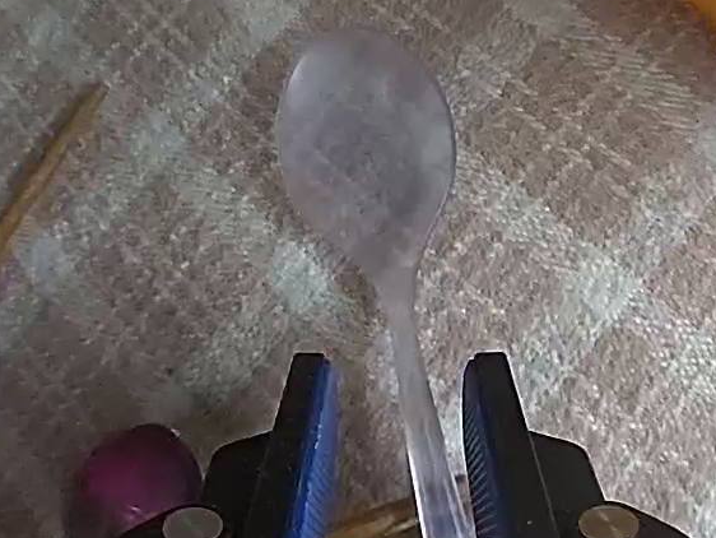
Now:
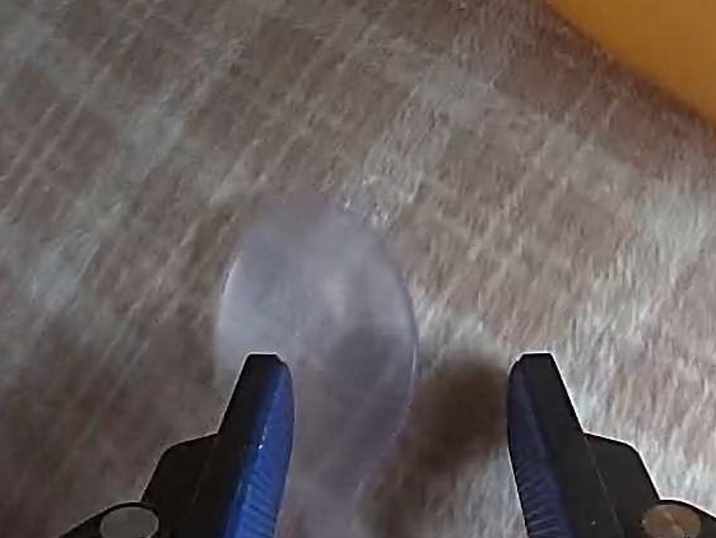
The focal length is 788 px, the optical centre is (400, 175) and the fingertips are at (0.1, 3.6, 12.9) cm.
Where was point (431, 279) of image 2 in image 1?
[508, 164]
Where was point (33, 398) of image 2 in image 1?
[127, 243]
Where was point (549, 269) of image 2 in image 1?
[611, 166]
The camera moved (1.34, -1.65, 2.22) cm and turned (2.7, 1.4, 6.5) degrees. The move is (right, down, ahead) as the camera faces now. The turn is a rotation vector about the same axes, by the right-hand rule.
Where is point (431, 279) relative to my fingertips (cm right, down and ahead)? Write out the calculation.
Same point in image 1: (508, 164)
Lens distortion: small
Without the rotation = (508, 164) rotated by (-2.7, -1.4, -6.5) degrees = (489, 190)
Parallax in y = 190 - 279 = -89 px
Pixels from centre = 190 - 175 = 15 px
Depth = (focal length * move down - pixels from centre * move ahead) / parallax = (788 * (-1.65) - 15 * 2.22) / (-89) = (-1300.2 - 33.3) / (-89) = -1333.5 / (-89) = 15.0 cm
Right of the camera = (x - centre x) * depth / focal length = (431 - 400) * 15.0 / 788 = 0.6 cm
Down from the camera = (y - centre y) * depth / focal length = (279 - 175) * 15.0 / 788 = 2.0 cm
From the fingertips = (right, down, depth) - fingertips = (0.6, 2.0, 15.0) - (0.1, 3.6, 12.9) = (0.5, -1.6, 2.1) cm
Between the fingers? no
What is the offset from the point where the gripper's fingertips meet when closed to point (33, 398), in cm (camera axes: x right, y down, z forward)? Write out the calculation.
Same point in image 1: (127, 243)
Lens distortion: too large to triangulate
Estimated depth ~ 15.5 cm
Right of the camera ~ -8.1 cm
Down from the camera ~ 4.9 cm
From the fingertips = (right, down, depth) - fingertips = (-8.1, 4.9, 15.5) - (0.1, 3.6, 12.9) = (-8.2, 1.3, 2.6) cm
Between the fingers? no
